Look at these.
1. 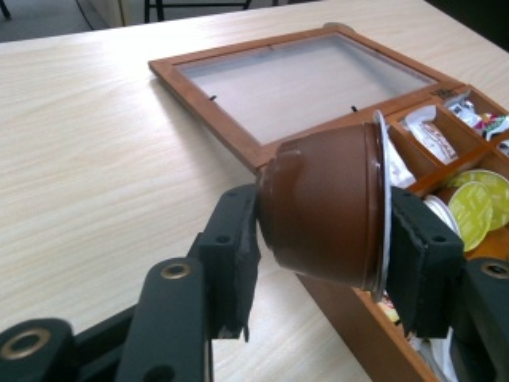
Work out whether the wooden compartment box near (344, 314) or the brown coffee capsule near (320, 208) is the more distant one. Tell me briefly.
The wooden compartment box is more distant.
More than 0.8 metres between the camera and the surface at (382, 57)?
No.
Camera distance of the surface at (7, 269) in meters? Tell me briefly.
Somewhere near 0.223 metres.
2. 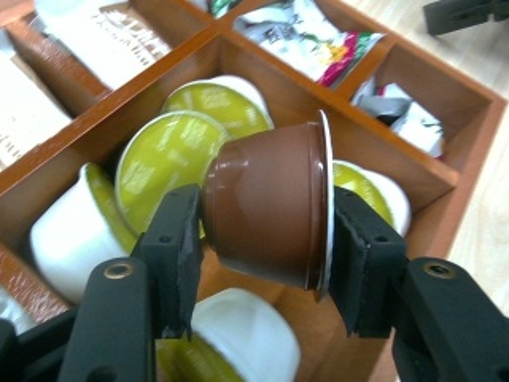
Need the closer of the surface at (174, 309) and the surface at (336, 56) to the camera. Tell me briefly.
Going with the surface at (174, 309).
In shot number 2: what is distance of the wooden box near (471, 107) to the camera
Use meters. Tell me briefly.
The wooden box near (471, 107) sits about 0.180 metres away.
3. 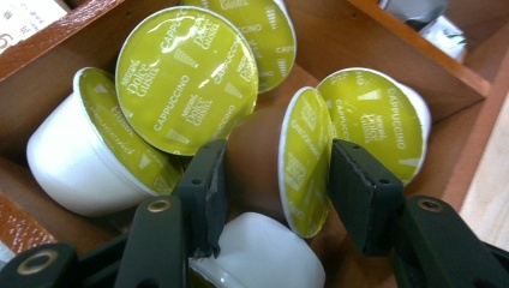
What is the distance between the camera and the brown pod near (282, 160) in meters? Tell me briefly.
0.071 metres, roughly.
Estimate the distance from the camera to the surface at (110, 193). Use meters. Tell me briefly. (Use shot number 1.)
It's roughly 0.265 metres from the lens.
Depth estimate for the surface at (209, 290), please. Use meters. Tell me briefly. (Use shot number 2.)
It's 0.148 metres away.
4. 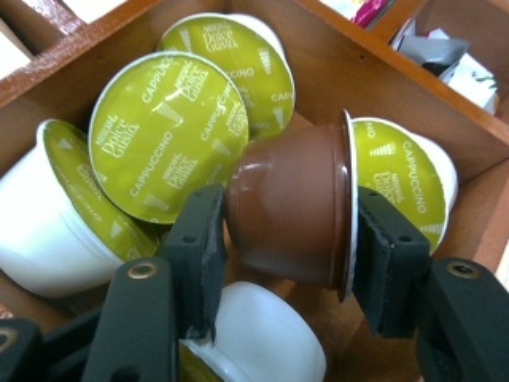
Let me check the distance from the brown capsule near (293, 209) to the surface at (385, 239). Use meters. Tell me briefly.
It comes to 0.020 metres.
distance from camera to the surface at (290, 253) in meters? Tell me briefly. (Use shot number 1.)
Roughly 0.093 metres from the viewpoint.
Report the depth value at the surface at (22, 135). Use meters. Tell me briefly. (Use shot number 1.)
Maybe 0.289 metres.
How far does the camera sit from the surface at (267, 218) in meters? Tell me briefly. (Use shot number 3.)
Roughly 0.074 metres.
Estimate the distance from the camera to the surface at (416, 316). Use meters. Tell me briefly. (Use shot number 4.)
About 0.069 metres from the camera.
